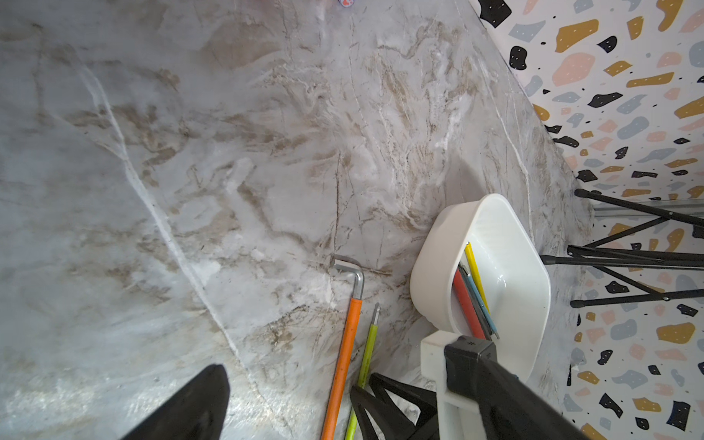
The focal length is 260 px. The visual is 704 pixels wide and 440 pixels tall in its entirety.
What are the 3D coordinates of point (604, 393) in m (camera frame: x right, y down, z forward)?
(0.618, 0.396, 0.616)

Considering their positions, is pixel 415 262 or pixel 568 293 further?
pixel 568 293

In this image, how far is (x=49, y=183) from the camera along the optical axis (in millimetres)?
147

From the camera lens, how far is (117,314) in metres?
0.16

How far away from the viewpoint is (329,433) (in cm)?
23.7

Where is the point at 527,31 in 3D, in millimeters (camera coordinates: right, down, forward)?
(270, -271, 407)

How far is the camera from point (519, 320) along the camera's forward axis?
38.4cm

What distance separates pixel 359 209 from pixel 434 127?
15.2cm

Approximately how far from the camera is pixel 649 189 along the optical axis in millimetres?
623

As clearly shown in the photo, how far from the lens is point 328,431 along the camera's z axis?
237 millimetres

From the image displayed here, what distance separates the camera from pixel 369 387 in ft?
0.88

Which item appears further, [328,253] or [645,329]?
[645,329]

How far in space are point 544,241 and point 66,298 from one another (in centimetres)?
66.5

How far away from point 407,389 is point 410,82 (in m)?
0.31

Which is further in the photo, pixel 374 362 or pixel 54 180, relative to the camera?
pixel 374 362

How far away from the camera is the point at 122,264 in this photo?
16.4cm

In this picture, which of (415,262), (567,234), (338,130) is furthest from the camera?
(567,234)

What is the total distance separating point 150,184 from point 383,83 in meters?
0.23

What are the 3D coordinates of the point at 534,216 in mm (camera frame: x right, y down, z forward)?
(345, -6, 489)

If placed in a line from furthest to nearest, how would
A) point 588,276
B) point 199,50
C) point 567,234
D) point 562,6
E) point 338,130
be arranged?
point 588,276, point 567,234, point 562,6, point 338,130, point 199,50

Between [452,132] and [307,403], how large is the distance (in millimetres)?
341

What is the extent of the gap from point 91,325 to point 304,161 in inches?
6.99

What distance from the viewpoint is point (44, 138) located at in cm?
14.6
